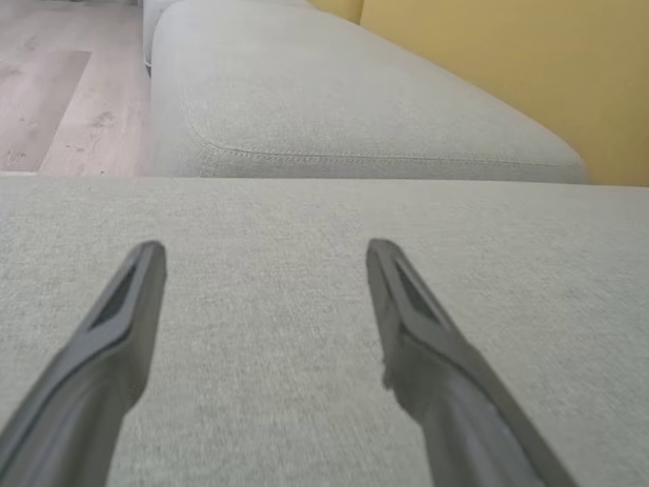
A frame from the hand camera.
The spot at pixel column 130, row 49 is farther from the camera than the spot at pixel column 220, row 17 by 110.1 centimetres.
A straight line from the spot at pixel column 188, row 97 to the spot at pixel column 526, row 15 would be 60.5 centimetres long.
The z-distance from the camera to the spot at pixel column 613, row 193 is 51.3 centimetres.
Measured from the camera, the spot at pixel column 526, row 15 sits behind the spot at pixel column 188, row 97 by 22.9 centimetres.
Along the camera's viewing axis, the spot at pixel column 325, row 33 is 107.1 centimetres out.
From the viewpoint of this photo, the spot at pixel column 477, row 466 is 6.5 centimetres away.
